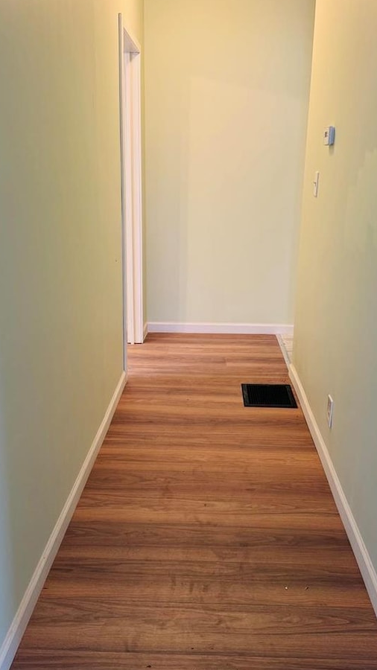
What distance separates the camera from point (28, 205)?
154 centimetres

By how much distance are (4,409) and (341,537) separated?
1342 mm

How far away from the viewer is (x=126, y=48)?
3.42 m

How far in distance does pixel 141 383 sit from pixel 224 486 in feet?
4.05

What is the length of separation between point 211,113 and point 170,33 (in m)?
0.62

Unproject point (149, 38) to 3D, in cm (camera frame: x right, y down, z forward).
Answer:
(-28, -214, 385)

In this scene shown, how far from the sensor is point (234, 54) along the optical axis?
12.7 feet

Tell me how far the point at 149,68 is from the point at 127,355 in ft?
6.96

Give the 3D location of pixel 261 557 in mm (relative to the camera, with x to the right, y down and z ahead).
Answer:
(257, 783, 1958)

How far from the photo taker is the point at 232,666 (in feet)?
5.07

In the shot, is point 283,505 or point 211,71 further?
point 211,71

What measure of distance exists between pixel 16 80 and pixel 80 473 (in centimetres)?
152

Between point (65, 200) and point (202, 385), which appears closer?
point (65, 200)

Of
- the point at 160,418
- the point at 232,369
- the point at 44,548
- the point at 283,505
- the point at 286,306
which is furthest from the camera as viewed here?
the point at 286,306

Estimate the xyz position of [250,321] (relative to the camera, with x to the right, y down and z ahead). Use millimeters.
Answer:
(504, -107, 4409)

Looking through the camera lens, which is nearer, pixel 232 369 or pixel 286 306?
pixel 232 369

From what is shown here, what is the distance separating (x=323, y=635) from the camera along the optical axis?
1.64 metres

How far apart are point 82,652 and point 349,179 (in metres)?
1.89

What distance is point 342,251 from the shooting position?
226 cm

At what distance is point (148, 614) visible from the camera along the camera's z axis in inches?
67.6

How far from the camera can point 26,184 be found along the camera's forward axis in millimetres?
1512

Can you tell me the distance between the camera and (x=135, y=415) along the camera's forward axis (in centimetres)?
302

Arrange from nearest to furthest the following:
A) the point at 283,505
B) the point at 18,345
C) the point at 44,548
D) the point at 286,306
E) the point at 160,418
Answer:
1. the point at 18,345
2. the point at 44,548
3. the point at 283,505
4. the point at 160,418
5. the point at 286,306
